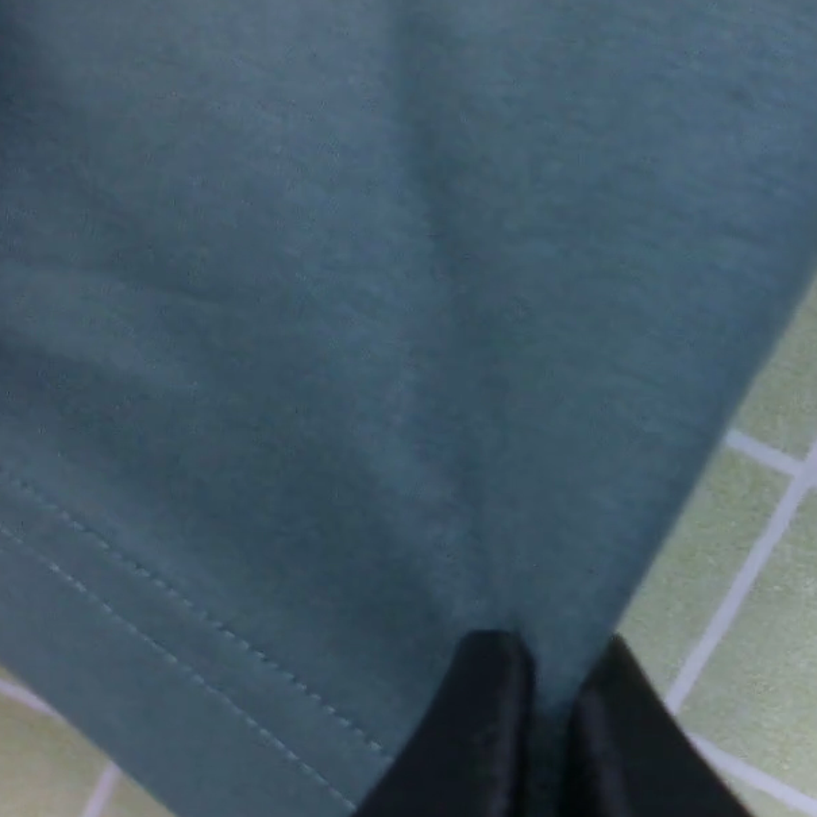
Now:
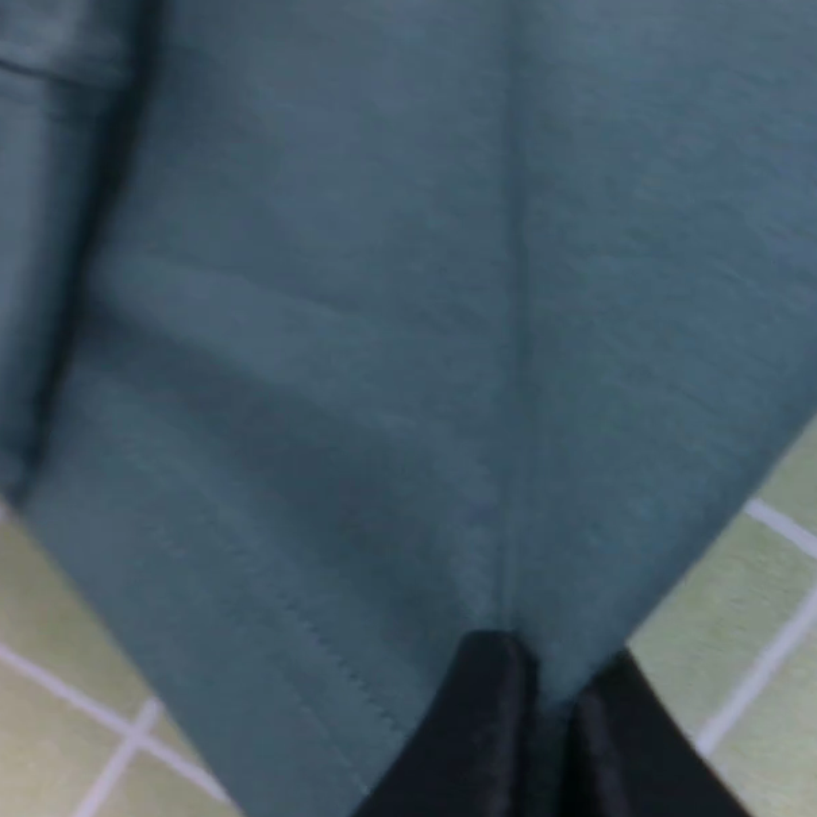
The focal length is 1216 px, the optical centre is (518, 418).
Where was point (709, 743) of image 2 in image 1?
[692, 674]
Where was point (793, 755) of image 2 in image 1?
[784, 672]
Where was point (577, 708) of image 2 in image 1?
on the gripper
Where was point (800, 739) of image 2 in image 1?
[789, 655]
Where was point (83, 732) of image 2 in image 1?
[74, 743]
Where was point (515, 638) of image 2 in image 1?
on the gripper
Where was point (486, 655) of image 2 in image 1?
on the gripper
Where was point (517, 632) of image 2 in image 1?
on the gripper
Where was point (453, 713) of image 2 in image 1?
on the gripper
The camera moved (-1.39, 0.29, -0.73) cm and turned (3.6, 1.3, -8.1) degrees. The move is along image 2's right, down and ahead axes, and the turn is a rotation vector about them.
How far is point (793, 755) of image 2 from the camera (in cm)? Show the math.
Match in image 1: (784, 672)
Lens distortion: small
Without the rotation = (784, 672) rotated by (-3.6, -1.3, 8.1) degrees = (715, 785)
Parallax in x = 715 - 793 = -78 px
Pixels from centre = 715 - 518 = 197 px
Depth = (focal length * move right - pixels from centre * move ahead) / parallax = (1216 * (-1.39) - 197 * (-0.73)) / (-78) = (-1690.24 - (-143.81)) / (-78) = -1546.43 / (-78) = 19.8 cm
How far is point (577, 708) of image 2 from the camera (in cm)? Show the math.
Match in image 1: it moves with the camera, so can't triangulate
Estimated depth ≈ 9.9 cm
